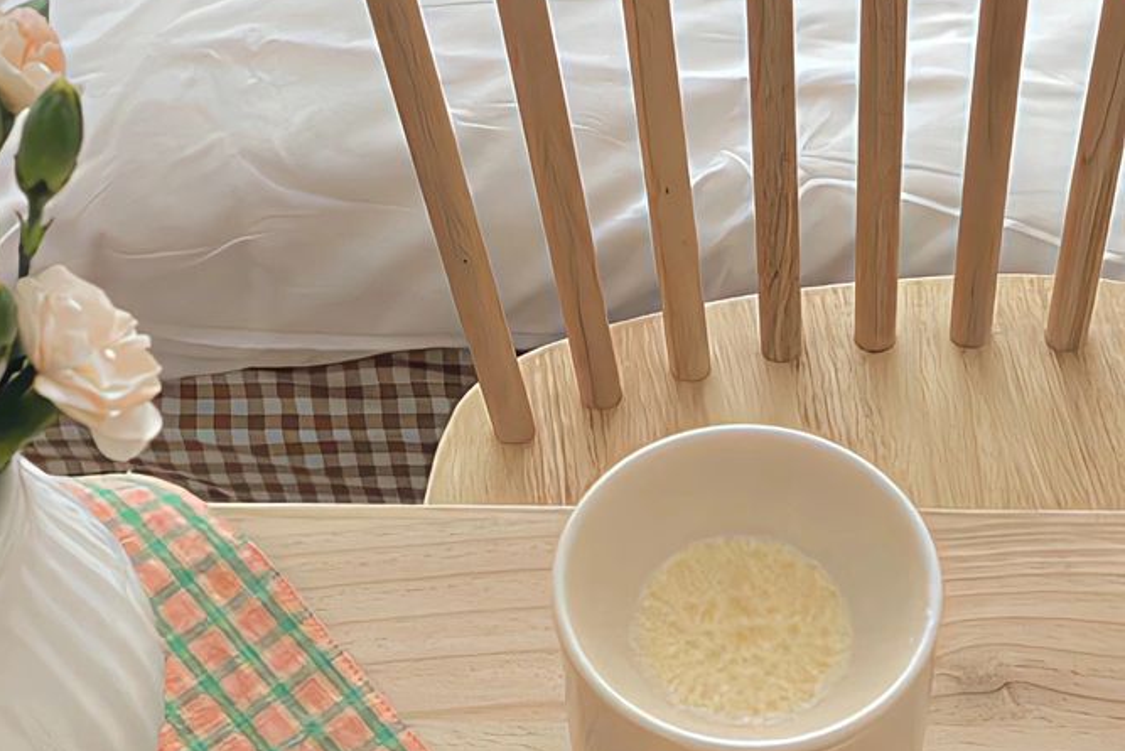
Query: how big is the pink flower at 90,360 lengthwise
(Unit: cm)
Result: Approximately 5.0 cm.
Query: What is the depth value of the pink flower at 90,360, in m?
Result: It's about 0.661 m away.
